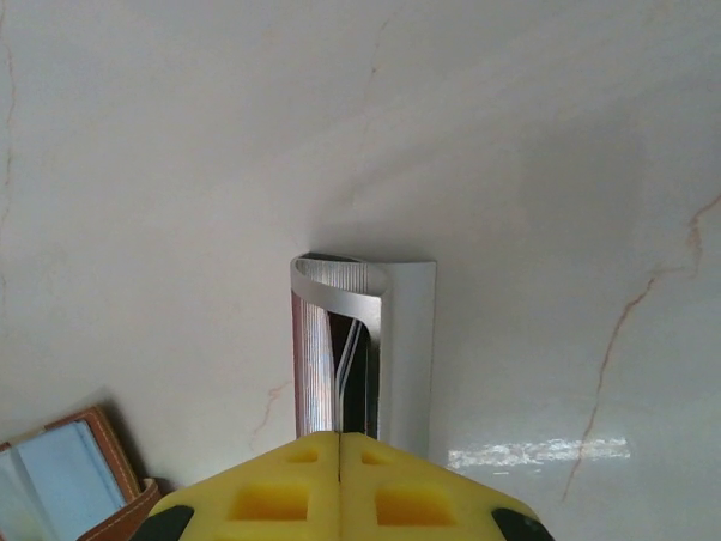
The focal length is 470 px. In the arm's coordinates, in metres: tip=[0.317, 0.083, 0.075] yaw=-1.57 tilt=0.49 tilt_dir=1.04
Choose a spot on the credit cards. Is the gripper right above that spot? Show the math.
Credit cards: at (314, 371)
Going straight down, the gripper lands at: (415, 363)
Error right in the image ≈ -0.030 m
Error up in the image ≈ -0.004 m
Image right, in the arm's axes = (cos(yaw), sin(yaw)) = (cos(-1.57), sin(-1.57)) = (0.001, -1.000)
Image up, in the arm's axes = (-sin(yaw), cos(yaw)) = (1.000, 0.001)
Move = error right × image right + error up × image up = -0.030 × (0.001, -1.000) + (-0.004) × (1.000, 0.001) = (-0.004, 0.030) m
New position = tip + move = (0.317, 0.083) + (-0.004, 0.030) = (0.313, 0.113) m
Length of the move = √((-0.004)² + 0.030²) = 0.030 m
Lined up (within 0.02 m)? 0.030 ≥ 0.02, so no
